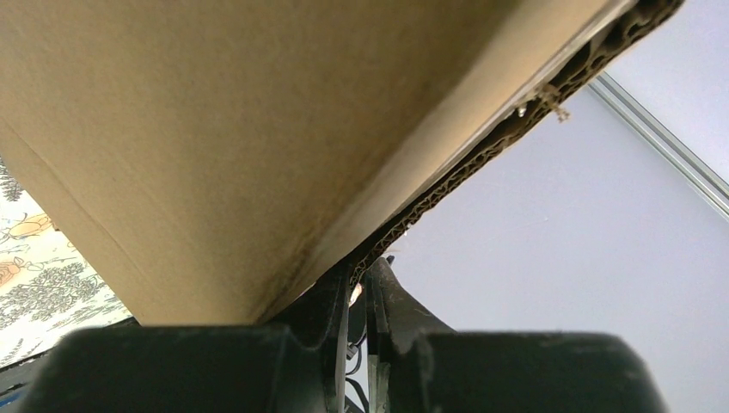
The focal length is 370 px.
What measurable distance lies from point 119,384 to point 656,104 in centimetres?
87.0

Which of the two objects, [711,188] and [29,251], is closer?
[29,251]

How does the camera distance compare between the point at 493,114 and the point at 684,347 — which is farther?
the point at 684,347

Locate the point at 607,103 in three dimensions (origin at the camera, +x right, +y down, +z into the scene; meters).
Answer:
(0.476, -0.211, 0.723)

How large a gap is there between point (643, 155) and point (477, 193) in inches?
12.95

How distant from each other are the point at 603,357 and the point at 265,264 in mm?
75

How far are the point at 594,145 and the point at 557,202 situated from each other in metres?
0.13

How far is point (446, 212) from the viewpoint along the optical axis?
764mm

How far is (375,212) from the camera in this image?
0.278ft

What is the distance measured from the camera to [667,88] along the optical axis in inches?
24.42

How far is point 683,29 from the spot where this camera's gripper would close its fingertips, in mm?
636

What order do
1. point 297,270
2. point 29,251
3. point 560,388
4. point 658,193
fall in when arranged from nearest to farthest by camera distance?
point 560,388 < point 297,270 < point 29,251 < point 658,193

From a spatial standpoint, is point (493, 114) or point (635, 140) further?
point (635, 140)

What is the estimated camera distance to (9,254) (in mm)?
184

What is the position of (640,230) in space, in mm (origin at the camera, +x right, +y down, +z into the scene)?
(543, 39, 725)

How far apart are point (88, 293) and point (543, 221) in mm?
737

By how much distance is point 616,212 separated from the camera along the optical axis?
0.73m

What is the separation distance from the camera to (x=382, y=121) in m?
0.07

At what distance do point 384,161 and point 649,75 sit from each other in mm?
771

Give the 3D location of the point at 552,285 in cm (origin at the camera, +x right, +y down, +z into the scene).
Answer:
(37.7, 15.1, 74.5)

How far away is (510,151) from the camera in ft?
2.45

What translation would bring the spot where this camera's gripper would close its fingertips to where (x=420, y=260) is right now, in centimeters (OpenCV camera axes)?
(11.6, 8.5, 62.4)

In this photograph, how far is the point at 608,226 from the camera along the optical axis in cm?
73.1

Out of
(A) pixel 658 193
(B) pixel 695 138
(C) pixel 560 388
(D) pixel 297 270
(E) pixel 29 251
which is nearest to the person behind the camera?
(C) pixel 560 388

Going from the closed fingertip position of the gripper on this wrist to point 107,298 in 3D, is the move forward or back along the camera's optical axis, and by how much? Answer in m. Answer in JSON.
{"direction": "forward", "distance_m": 0.163}

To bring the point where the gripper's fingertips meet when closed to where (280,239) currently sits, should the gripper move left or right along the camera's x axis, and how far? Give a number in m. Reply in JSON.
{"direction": "left", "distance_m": 0.018}

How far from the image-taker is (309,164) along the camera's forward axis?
0.07 metres
